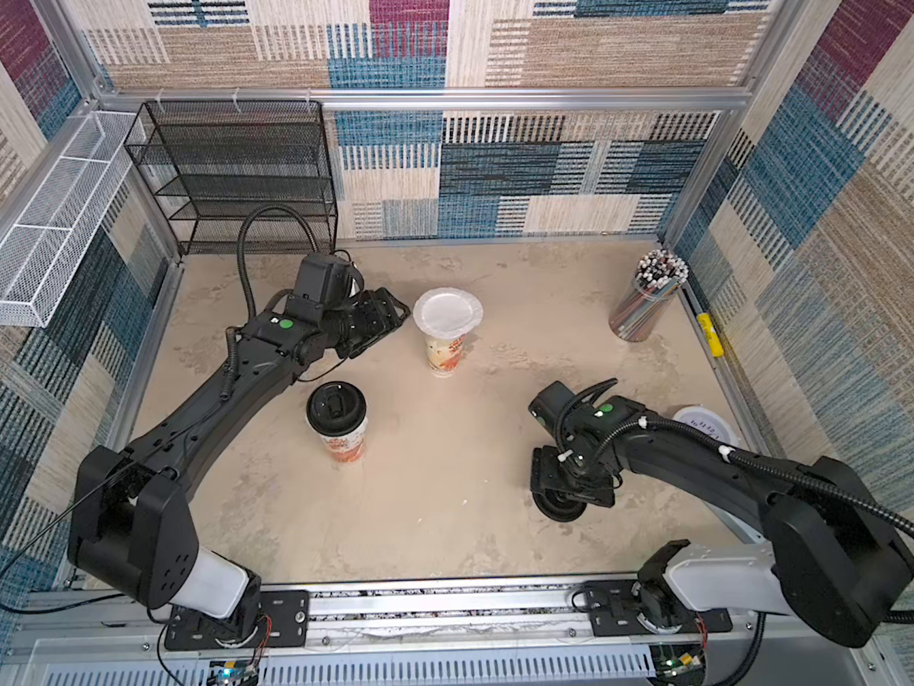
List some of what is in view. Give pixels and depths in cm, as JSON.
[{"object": "black wire shelf rack", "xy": [215, 165], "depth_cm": 110.3}]
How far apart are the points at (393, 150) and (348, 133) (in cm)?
10.0
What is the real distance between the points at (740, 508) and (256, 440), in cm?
73.3
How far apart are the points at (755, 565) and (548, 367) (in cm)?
52.0
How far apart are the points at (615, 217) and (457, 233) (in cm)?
37.8
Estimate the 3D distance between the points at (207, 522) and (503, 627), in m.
0.483
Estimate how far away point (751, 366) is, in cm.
100.2
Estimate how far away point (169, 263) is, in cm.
126.2
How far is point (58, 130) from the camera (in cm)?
86.8
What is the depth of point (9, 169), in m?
0.764
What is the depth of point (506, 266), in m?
1.193
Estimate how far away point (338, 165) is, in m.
1.111
